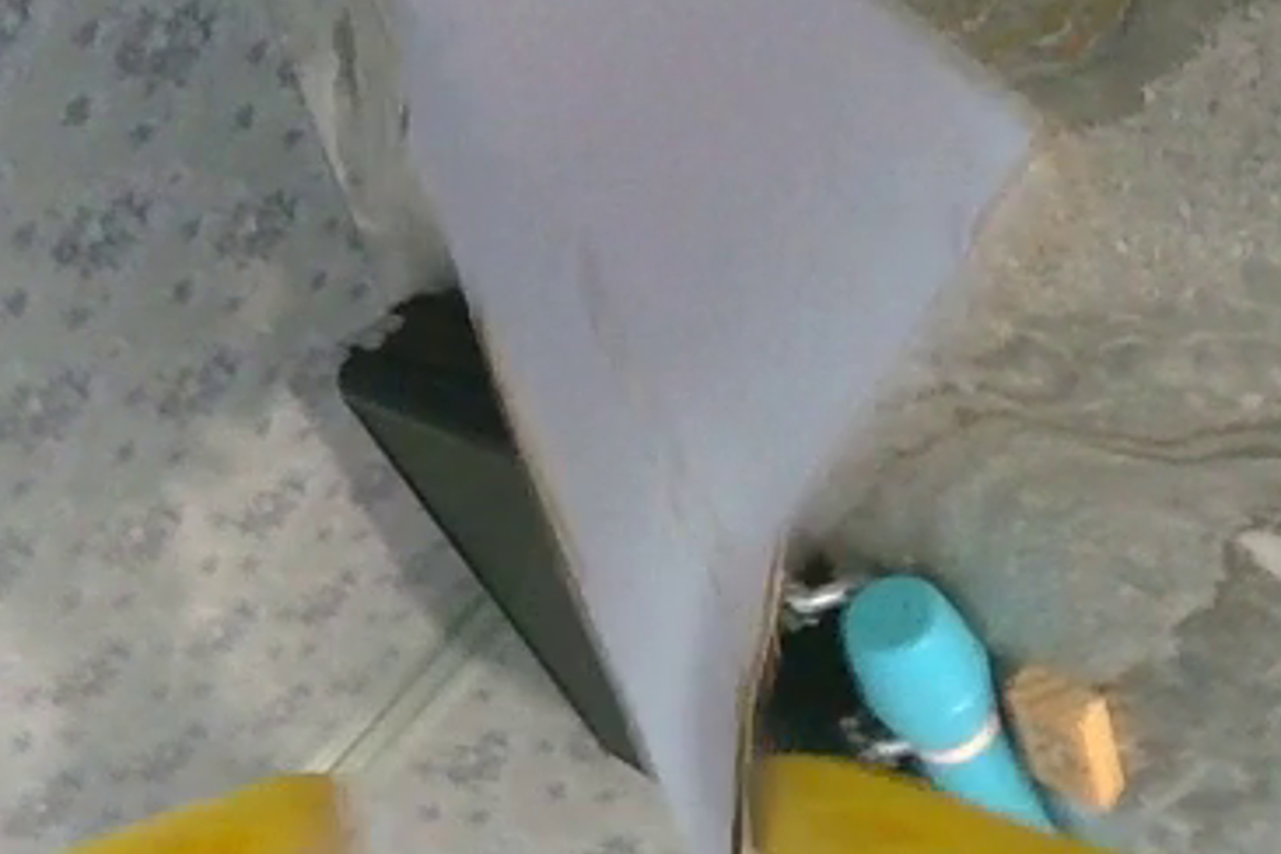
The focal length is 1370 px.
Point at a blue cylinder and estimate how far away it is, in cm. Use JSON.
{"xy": [915, 656], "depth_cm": 46.8}
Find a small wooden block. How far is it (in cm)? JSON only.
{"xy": [1065, 719], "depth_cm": 46.9}
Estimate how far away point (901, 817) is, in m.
0.08
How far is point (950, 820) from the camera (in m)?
0.08
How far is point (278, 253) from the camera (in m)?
0.68
